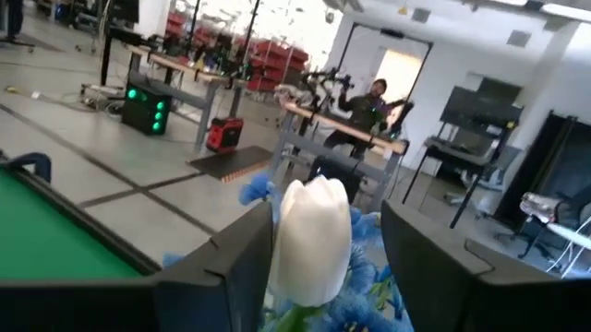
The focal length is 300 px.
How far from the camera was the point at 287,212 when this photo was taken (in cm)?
10.4

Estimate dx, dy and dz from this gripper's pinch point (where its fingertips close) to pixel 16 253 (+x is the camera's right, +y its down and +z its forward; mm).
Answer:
(-418, 112, 328)

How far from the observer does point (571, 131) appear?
3.994 metres

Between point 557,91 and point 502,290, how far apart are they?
18.330 feet

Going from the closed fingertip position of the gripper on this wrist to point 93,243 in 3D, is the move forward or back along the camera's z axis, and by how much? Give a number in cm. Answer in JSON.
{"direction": "forward", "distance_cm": 39.3}

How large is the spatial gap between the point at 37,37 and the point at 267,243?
6.621m

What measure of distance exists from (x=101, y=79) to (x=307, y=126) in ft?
9.535

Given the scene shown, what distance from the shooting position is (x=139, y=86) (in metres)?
3.322

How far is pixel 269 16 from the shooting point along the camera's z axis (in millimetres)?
4522

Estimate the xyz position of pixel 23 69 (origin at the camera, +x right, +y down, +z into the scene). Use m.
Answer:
(-3.495, -1.224, 3.854)

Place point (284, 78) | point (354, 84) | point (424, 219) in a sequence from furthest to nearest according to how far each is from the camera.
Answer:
point (284, 78)
point (354, 84)
point (424, 219)

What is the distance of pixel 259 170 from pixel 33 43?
179.50 inches

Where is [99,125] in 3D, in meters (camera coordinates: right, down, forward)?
(-2.087, -0.412, 3.197)

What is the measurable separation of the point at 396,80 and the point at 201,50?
2.332 metres

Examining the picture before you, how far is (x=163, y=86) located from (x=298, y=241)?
373.2cm

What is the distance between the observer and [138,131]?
3.400 meters

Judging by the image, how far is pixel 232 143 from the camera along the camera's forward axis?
3.765 meters

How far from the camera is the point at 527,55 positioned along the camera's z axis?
4.347 m

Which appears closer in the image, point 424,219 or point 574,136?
point 424,219

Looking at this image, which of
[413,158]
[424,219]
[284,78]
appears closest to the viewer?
[424,219]

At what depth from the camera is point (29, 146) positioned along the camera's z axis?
236.0 cm

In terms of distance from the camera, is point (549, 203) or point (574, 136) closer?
point (549, 203)

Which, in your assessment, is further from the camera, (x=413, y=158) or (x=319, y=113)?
(x=413, y=158)

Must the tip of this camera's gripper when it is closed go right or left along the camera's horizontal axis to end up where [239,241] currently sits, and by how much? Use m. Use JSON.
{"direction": "left", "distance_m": 0.024}

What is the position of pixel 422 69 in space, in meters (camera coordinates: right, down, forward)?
(1.414, -1.043, 3.291)

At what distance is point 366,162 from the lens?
3.054 metres

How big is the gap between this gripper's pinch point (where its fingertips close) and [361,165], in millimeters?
2896
